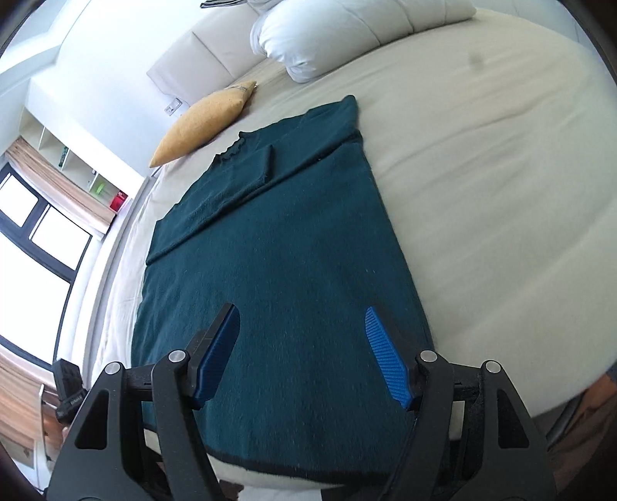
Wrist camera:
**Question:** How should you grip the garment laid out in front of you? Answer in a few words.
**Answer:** Pinch the fabric edge gently

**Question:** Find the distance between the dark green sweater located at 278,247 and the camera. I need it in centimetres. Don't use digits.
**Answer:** twenty-seven centimetres

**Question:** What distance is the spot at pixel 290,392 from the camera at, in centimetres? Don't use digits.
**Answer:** seventeen centimetres

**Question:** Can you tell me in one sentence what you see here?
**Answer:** A dark green garment is spread flat on a cream-coloured bed with pillows at the far end, a window on the left and my two gripper fingers in the foreground.

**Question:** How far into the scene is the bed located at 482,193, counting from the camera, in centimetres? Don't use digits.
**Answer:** seventeen centimetres

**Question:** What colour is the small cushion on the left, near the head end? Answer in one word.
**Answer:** Yellow

